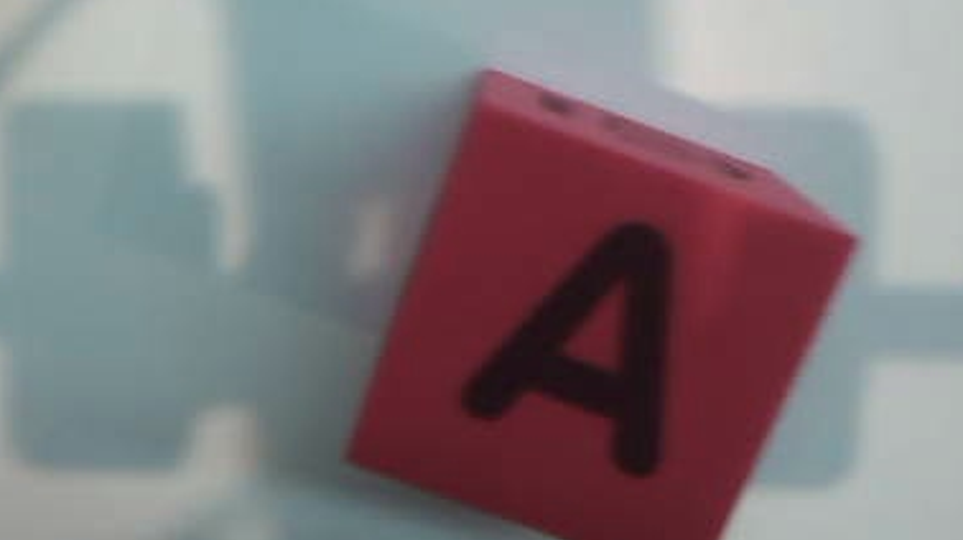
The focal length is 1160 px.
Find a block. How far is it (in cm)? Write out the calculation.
Pixel: (620, 289)
Edge pixels: (416, 264), (782, 397)
Apparent size = √((782 - 416)² + (397 - 264)²) = 389 px
Physical size ≈ 5.0 cm
Depth = focal length · physical size / apparent size = 1160 · 5.0 / 389 = 14.9 cm
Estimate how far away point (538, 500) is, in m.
0.155
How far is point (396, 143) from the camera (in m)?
0.197
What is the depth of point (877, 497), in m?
0.205
